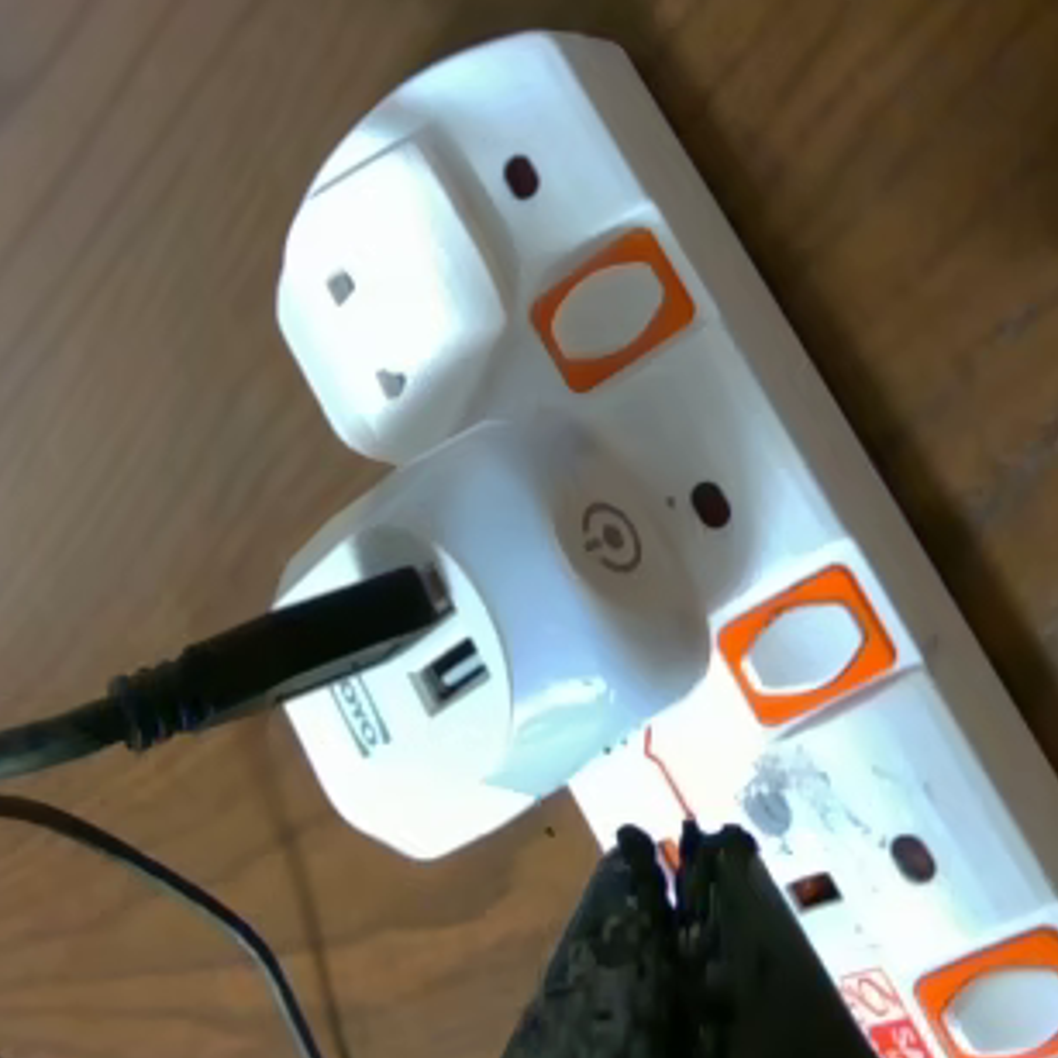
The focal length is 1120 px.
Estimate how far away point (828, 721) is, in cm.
15.2
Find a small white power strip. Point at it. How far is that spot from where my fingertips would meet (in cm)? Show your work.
Where the fingertips would meet: pixel (639, 943), depth ≈ 9.5 cm
Small white power strip: pixel (525, 291), depth ≈ 16.2 cm
Ahead = object depth − fingertip depth = 16.2 − 9.5 = 6.7 cm
Right of the fingertips ≈ -1.7 cm
Down from the fingertips ≈ -7.0 cm
Total distance = √(ahead² + right² + down²) = √(6.7² + (-1.7)² + (-7.0)²) = 9.8 cm
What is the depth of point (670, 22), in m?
0.168
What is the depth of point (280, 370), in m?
0.243
